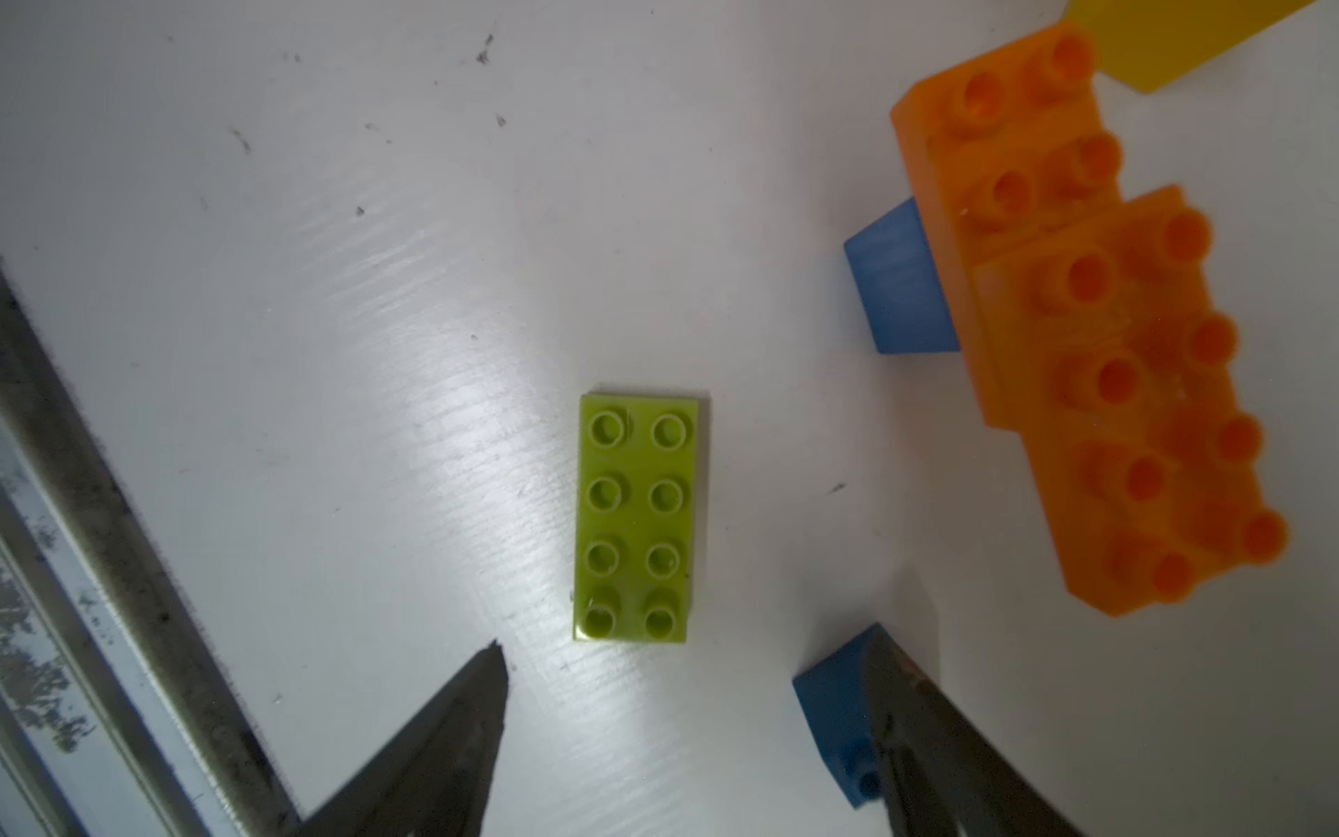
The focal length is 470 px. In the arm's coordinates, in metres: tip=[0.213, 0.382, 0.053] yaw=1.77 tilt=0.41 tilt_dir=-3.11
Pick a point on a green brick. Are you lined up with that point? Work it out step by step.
Green brick: pixel (638, 519)
Where the gripper would land: (670, 611)
Error right in the image ≈ -0.009 m
Error up in the image ≈ 0.023 m
Image right, in the arm's axes = (cos(yaw), sin(yaw)) = (cos(1.77), sin(1.77)) = (-0.198, 0.980)
Image up, in the arm's axes = (-sin(yaw), cos(yaw)) = (-0.980, -0.198)
Move = error right · image right + error up · image up = -0.009 · (-0.198, 0.980) + 0.023 · (-0.980, -0.198) = (-0.021, -0.013) m
New position = tip + move = (0.213, 0.382) + (-0.021, -0.013) = (0.192, 0.369) m
Distance to move = √((-0.021)² + (-0.013)²) = 0.025 m
Lined up (within 0.02 m)? 0.025 ≥ 0.02, so no
